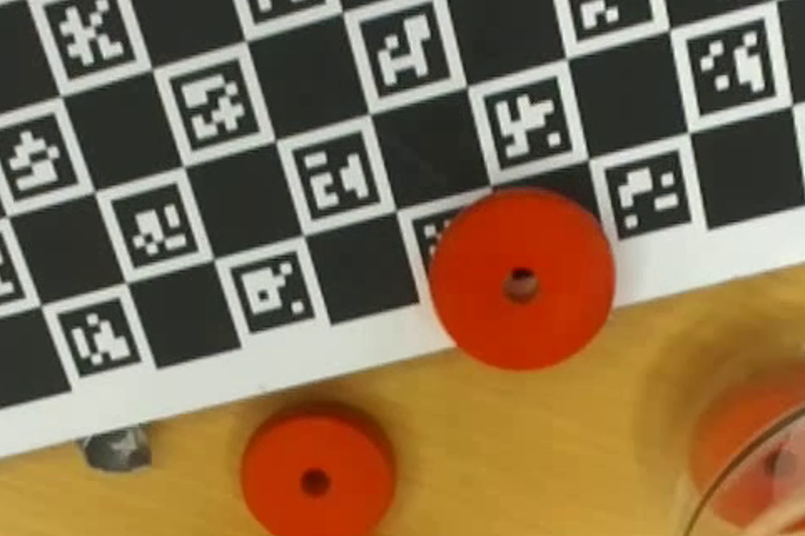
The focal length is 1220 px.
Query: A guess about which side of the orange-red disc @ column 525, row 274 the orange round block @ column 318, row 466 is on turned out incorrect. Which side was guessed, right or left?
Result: right
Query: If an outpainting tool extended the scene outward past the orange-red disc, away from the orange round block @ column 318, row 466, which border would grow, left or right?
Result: right
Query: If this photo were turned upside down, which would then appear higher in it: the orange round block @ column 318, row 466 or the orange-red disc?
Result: the orange round block
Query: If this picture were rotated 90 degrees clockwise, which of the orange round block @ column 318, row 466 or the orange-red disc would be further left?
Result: the orange round block
